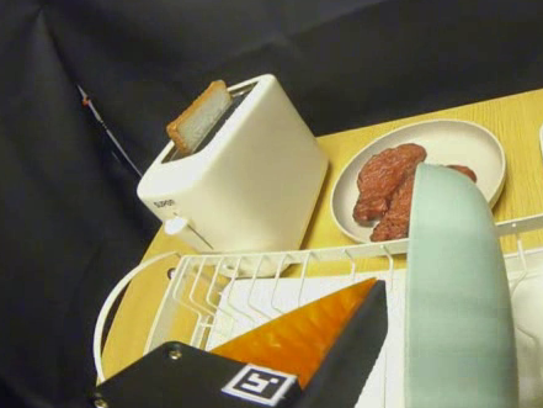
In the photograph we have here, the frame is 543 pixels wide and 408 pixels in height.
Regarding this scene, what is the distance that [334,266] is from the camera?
0.392 metres

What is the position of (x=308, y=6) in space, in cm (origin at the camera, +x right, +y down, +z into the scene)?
(3.0, -32.7, 54.1)

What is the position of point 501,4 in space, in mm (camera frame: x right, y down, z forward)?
(303, -328, 435)

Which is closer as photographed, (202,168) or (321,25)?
(202,168)

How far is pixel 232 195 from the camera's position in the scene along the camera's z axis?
0.379 m

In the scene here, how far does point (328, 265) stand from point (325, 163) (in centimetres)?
17.7

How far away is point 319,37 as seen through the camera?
57.1 centimetres

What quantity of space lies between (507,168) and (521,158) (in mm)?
23

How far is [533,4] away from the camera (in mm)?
415

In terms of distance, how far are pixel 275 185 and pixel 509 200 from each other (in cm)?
24.2

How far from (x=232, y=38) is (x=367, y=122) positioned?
0.284 meters

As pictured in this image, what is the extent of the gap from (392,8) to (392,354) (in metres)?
0.508

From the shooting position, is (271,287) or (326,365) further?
(271,287)

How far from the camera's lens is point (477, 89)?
54.7 centimetres

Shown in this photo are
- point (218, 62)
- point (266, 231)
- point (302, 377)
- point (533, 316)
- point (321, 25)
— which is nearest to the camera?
point (302, 377)

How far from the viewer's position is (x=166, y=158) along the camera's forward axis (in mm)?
428

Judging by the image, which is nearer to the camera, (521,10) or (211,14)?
(521,10)

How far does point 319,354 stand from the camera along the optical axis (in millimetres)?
110

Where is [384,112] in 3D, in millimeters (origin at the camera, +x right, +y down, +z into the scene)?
(185, -173, 632)

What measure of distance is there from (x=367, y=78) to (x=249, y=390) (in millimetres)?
599

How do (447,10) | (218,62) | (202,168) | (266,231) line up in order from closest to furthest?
(202,168)
(266,231)
(447,10)
(218,62)

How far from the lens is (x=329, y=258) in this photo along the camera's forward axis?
1.048ft

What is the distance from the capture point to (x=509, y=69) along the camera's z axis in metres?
0.504
